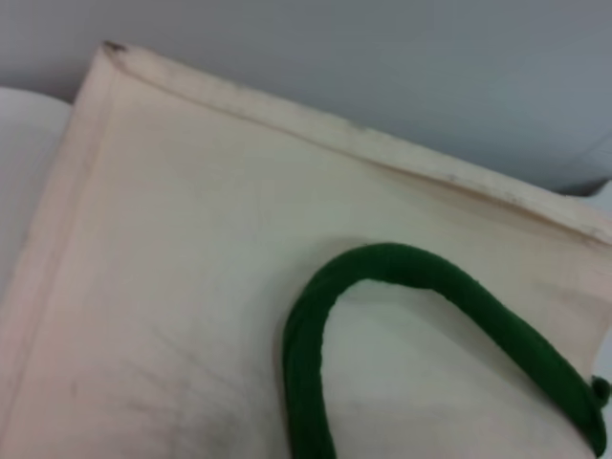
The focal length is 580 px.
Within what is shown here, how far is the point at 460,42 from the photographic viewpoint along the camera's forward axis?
332mm

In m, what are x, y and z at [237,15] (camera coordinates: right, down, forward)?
(-0.032, -0.114, 0.308)

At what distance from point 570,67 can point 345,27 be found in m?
0.144

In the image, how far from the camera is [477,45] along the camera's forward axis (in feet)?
1.095

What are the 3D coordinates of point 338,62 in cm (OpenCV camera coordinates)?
(2.2, -9.8, 33.6)

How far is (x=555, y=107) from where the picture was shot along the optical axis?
38.6 centimetres

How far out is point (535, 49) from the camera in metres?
0.340

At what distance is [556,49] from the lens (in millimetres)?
341

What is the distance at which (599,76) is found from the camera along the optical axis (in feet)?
1.196

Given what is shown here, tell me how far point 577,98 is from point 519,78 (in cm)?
4.9

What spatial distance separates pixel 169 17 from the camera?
12.05 inches

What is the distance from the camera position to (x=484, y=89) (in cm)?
36.5

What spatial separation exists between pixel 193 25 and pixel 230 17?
2.0 cm

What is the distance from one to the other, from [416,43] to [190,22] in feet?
0.409

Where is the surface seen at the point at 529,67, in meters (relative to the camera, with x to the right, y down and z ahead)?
(0.137, -0.099, 0.352)

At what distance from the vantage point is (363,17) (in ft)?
1.021
